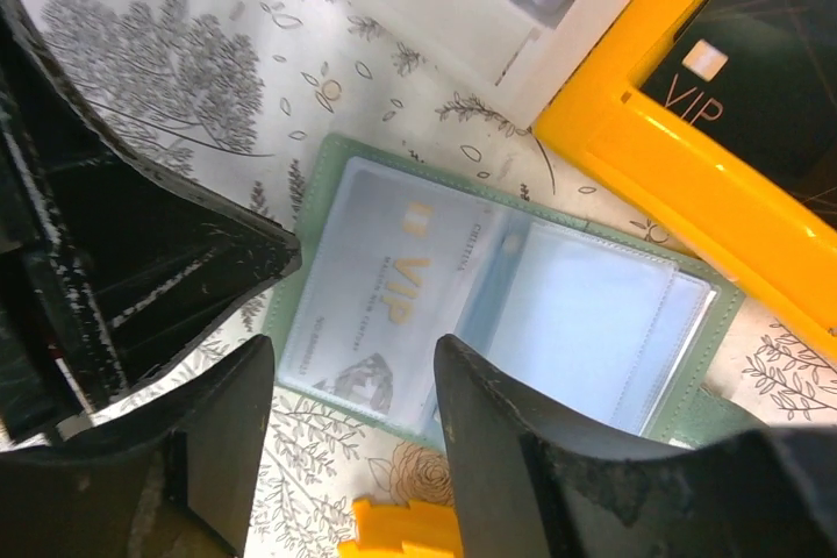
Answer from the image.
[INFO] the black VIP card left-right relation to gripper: Right.
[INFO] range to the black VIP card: 16.0 centimeters.
